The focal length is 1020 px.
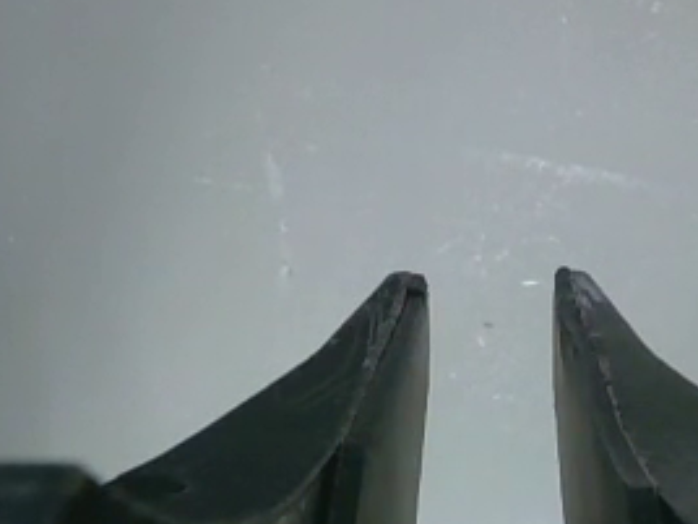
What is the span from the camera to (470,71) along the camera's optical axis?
0.220 metres

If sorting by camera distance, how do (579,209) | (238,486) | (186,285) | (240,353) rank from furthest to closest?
(240,353)
(186,285)
(579,209)
(238,486)

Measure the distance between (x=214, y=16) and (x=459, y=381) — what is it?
13.9cm

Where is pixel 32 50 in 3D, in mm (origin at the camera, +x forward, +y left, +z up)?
(220, 66, 45)

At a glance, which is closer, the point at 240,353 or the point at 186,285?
the point at 186,285

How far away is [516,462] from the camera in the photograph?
1.100 ft

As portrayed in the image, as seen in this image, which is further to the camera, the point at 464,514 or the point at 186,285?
the point at 464,514

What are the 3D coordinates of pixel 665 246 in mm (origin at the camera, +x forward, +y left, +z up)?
(259, -83, 4)

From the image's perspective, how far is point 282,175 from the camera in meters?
0.245

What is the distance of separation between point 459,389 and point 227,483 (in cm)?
23.3

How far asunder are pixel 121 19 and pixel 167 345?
0.108 m

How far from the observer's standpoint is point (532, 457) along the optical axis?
1.095 ft

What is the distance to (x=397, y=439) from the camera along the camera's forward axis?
0.097 meters

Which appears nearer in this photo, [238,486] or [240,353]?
[238,486]

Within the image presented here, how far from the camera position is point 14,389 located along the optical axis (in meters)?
0.309

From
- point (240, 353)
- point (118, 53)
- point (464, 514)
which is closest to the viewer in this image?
point (118, 53)

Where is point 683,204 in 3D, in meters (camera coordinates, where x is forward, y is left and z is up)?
(0.247, -0.084, 0.014)

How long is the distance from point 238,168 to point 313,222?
25 mm

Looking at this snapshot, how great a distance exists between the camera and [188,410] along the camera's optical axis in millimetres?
315

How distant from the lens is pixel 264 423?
0.092 m

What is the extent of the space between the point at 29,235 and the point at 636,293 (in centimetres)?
15.7

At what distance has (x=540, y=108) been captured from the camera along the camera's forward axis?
226 mm
